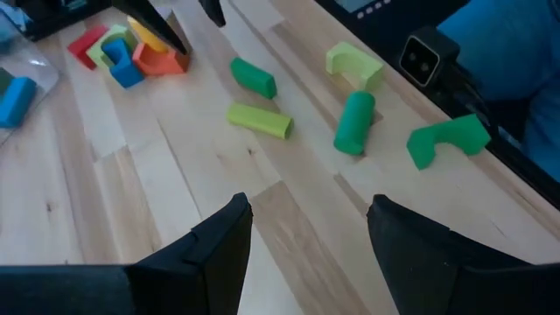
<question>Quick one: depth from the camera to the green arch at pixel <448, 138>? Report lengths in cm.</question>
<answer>27.2</answer>
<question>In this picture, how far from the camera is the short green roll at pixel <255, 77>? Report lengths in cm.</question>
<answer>32.1</answer>
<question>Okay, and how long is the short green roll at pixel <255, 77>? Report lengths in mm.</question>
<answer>63</answer>
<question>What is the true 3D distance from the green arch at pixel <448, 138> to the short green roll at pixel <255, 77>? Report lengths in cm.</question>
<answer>21.1</answer>
